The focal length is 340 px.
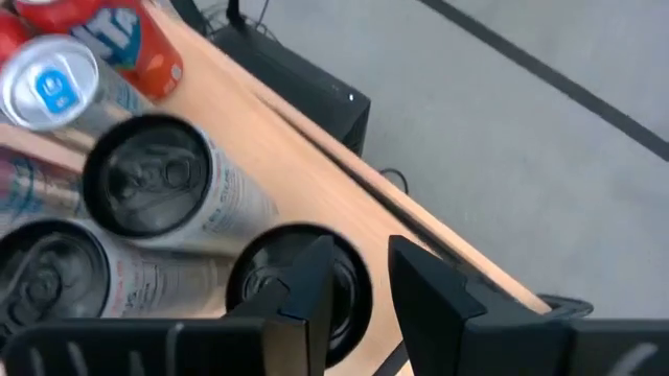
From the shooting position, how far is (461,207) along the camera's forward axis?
4.153 ft

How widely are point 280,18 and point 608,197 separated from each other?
1.507 metres

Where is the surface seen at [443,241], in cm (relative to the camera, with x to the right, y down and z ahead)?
(9.7, 4.4, 29.5)

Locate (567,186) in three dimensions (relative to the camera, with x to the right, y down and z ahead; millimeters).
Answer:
(886, -17, 1269)

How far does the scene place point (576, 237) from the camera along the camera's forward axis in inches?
48.19

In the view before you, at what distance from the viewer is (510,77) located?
4.547 feet

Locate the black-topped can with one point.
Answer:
[352, 291]

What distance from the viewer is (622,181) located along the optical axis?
1268 millimetres

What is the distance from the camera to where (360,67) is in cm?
142.6

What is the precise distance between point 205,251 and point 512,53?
1.605 metres

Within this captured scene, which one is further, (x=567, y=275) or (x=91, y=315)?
(x=567, y=275)

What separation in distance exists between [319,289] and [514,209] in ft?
4.488

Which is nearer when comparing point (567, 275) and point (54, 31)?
point (54, 31)

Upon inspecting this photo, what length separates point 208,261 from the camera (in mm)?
224

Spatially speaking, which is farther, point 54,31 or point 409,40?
point 409,40

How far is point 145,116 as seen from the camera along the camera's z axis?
0.478 ft

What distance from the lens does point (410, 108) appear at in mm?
1371

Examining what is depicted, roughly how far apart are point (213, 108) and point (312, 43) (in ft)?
4.198
